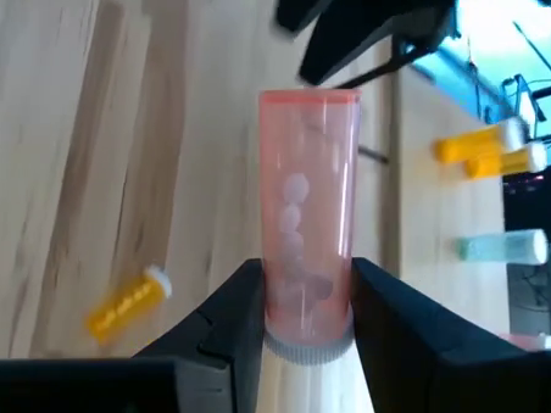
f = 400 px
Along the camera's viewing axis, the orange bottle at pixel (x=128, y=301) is 12 inches out.
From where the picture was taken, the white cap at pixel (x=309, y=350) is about 4 inches away.
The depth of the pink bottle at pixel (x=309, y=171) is 4 inches.
